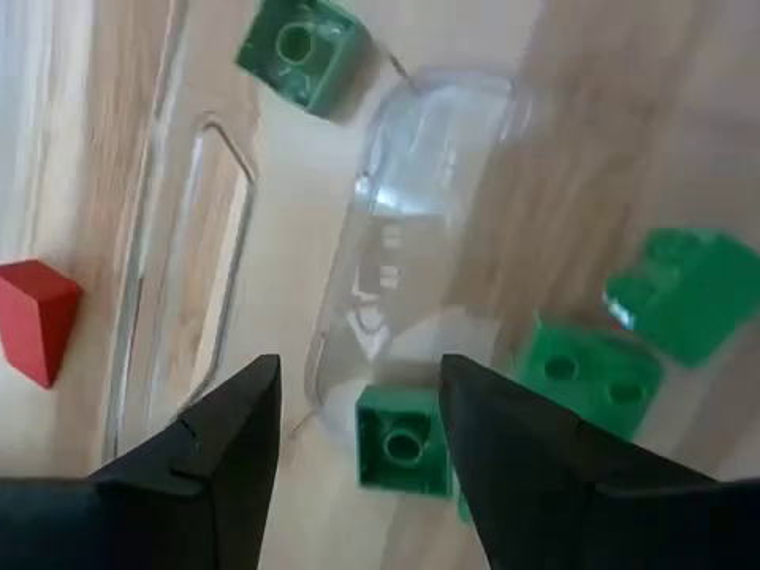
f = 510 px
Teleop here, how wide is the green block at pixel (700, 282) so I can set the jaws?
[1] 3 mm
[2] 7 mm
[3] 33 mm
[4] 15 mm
3
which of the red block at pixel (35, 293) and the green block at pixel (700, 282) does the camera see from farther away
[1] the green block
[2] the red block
2
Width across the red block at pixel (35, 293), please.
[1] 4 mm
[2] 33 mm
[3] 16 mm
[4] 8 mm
2
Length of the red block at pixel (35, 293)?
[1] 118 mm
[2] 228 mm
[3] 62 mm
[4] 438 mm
3
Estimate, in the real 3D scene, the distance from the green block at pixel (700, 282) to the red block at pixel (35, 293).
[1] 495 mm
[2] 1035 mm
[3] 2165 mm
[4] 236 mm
4
